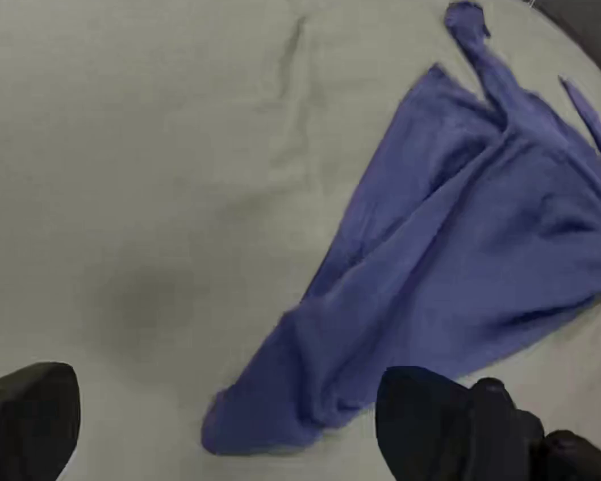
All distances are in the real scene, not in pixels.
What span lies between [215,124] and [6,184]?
0.148 metres

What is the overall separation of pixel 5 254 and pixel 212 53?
22.0 centimetres

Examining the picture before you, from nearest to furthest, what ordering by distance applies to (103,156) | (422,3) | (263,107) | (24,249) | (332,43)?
(24,249) → (103,156) → (263,107) → (332,43) → (422,3)

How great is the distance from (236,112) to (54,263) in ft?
0.500

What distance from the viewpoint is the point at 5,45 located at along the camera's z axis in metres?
0.197

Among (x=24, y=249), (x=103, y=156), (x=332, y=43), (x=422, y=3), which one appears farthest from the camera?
(x=422, y=3)

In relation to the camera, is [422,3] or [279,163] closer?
[279,163]

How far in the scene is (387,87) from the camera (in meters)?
0.260

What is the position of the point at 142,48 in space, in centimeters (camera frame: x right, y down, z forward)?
(-13.0, -16.7, 22.1)

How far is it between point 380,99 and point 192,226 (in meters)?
0.186

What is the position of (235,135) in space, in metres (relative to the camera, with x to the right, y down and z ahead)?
(-0.041, -0.068, 0.198)

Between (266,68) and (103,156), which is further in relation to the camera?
(266,68)

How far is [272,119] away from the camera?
0.693 ft

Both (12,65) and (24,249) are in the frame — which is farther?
(12,65)

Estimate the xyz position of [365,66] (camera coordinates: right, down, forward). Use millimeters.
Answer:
(66, -158, 269)

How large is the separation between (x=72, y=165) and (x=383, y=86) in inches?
9.98

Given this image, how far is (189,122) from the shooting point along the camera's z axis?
19.4 centimetres

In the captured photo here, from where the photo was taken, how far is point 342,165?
0.689 feet

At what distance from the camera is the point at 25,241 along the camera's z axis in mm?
138

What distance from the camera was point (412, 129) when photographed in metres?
0.249

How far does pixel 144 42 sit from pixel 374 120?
0.686 ft

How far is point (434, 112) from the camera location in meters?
0.268

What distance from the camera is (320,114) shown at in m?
0.224
